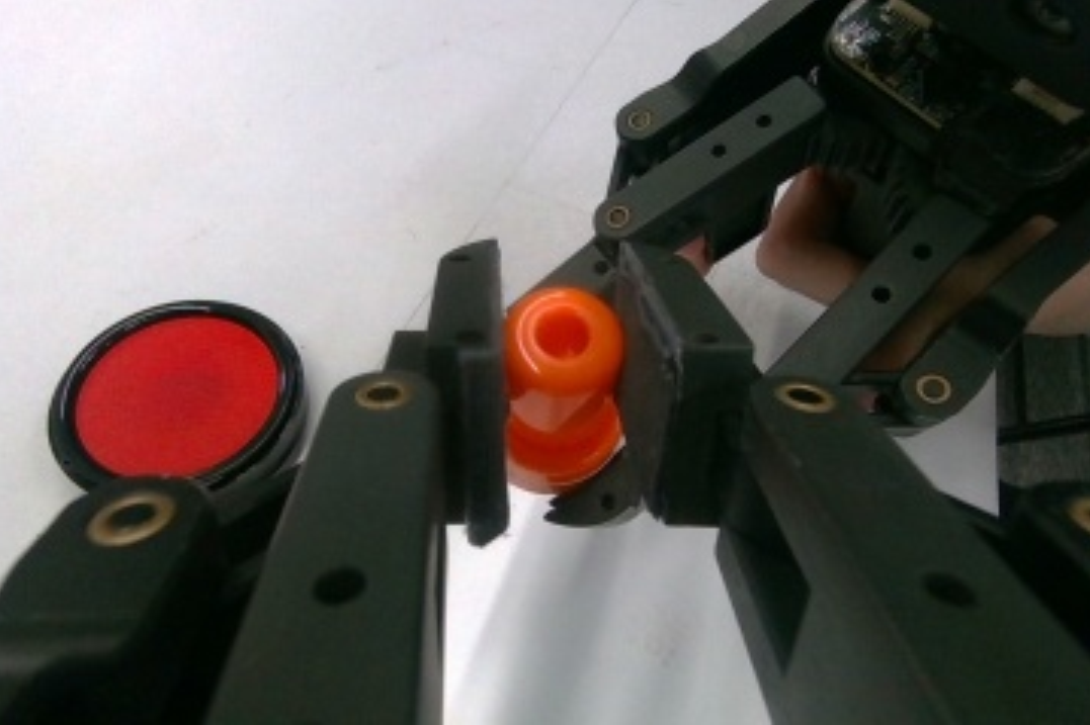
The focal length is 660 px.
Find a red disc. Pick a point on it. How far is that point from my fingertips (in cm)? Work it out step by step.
Where the fingertips would meet: pixel (542, 332), depth ≈ 10.8 cm
Red disc: pixel (174, 398), depth ≈ 18.8 cm
Ahead = object depth - fingertip depth = 18.8 - 10.8 = 8.0 cm
Right of the fingertips ≈ -10.2 cm
Down from the fingertips ≈ 1.5 cm
Total distance = sqrt(ahead^2 + right^2 + down^2) = sqrt(8.0^2 + (-10.2)^2 + 1.5^2) = 13.0 cm
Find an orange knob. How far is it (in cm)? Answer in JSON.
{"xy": [563, 347], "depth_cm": 10.4}
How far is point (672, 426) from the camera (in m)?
0.084
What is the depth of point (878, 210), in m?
0.156
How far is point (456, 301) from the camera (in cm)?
9.2
